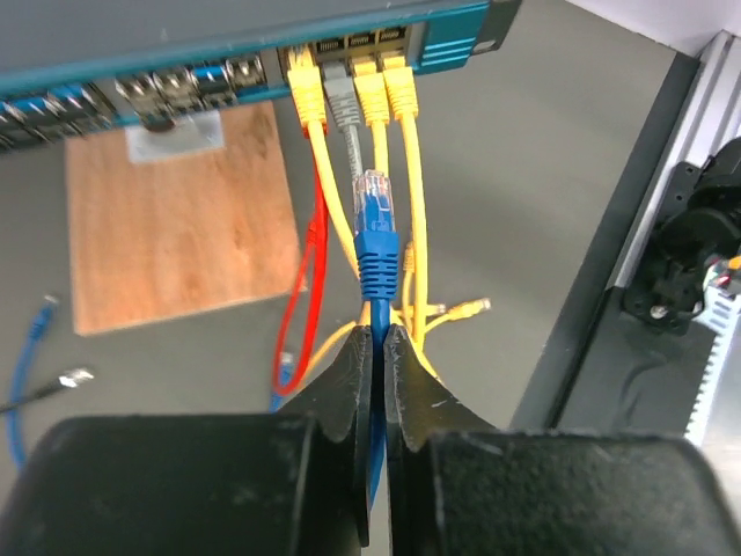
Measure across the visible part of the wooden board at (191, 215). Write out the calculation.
True size ≈ 22.2 cm
Opposite edges: (70, 238), (288, 197)
Size in the image = √((288 − 70)² + (238 − 197)²) = 222 px
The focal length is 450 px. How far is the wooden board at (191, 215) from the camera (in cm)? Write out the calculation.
Depth = focal length × true size / size in the image = 450 × 22.2 / 222 = 45.0 cm
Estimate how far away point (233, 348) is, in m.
0.440
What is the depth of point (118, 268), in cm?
44.5
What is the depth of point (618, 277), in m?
0.478
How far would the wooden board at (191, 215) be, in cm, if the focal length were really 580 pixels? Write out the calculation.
Depth = focal length × true size / size in the image = 580 × 22.2 / 222 = 58.0 cm
